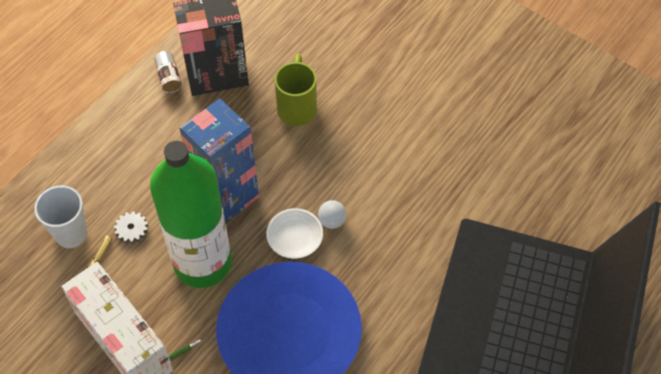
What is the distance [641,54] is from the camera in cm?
266.2

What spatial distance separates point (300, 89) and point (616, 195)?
0.530 metres

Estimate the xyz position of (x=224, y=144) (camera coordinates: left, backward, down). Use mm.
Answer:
(147, -1462, -59)

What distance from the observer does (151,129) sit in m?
1.712

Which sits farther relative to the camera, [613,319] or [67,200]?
[67,200]

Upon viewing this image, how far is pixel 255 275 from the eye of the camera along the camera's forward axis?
1562mm

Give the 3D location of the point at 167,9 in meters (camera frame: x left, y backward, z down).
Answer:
(0.420, -2.740, -0.458)

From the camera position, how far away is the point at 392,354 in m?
1.516

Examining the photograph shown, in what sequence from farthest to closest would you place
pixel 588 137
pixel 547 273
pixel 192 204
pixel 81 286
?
1. pixel 588 137
2. pixel 547 273
3. pixel 81 286
4. pixel 192 204

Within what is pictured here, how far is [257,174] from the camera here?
1668 millimetres

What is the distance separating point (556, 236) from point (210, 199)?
1.820 ft

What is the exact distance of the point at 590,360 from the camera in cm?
142.2

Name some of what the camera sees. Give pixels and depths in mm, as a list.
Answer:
- bottle [191,216]: 1384 mm
- plug [182,350]: 1511 mm

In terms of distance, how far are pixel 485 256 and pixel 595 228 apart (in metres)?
0.183

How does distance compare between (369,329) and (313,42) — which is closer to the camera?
(369,329)

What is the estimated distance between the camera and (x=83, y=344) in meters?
1.526

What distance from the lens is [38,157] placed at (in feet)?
5.530

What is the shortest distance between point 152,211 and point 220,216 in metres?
0.224
